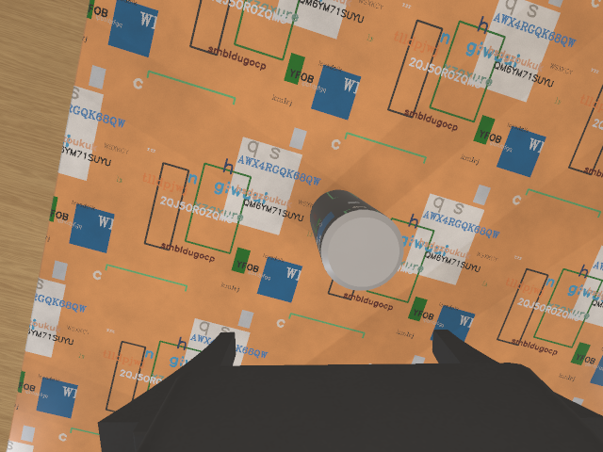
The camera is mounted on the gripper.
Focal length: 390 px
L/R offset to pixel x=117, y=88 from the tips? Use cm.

Close to 17.7cm to the left.

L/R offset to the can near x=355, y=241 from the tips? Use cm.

Close to 2.1cm to the right.

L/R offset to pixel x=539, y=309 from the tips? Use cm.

Close to 23.1cm to the right.

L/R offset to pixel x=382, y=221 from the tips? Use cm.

Close to 3.7cm to the right.

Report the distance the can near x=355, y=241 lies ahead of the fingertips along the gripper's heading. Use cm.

Roughly 10.3cm ahead of the tips.

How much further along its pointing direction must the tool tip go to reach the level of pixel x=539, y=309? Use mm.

Around 245mm to go.

